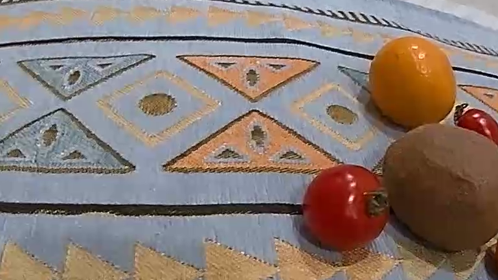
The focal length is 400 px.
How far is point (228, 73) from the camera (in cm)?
21.6
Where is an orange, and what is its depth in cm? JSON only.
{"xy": [410, 72], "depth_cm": 20.3}
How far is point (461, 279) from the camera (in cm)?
16.7
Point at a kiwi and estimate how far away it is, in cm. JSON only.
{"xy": [449, 183], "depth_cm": 15.4}
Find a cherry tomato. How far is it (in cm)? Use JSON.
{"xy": [345, 201], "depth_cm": 14.4}
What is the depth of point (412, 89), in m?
0.205
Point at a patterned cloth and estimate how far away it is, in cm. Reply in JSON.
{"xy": [54, 145], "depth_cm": 15.7}
